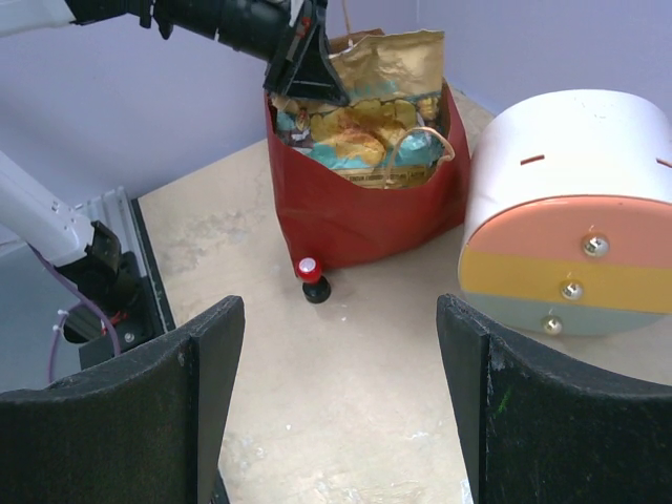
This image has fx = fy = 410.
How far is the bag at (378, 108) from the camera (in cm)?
49.3
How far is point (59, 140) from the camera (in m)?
0.739
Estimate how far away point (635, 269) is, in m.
0.387
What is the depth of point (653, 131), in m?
0.398
